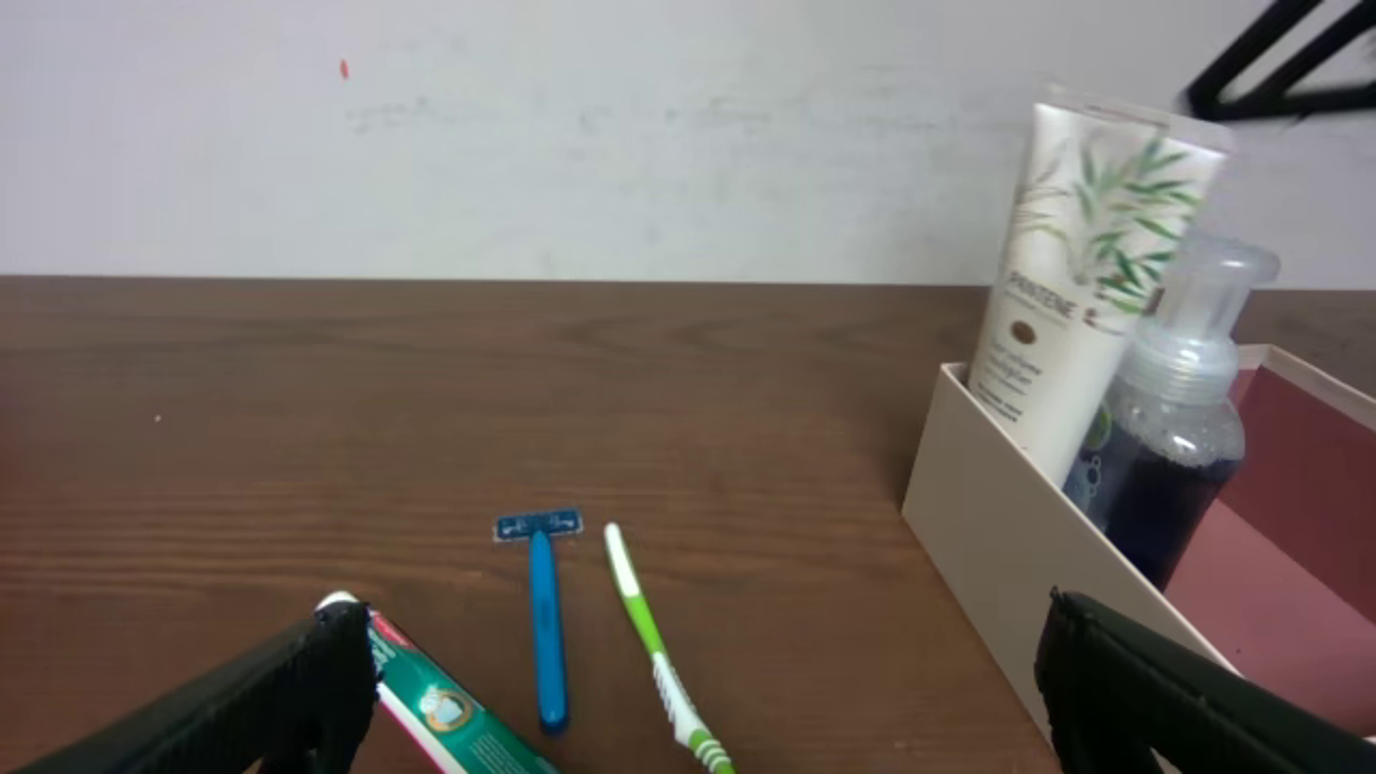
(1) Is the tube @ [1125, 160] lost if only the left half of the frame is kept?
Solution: yes
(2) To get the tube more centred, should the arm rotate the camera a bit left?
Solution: no
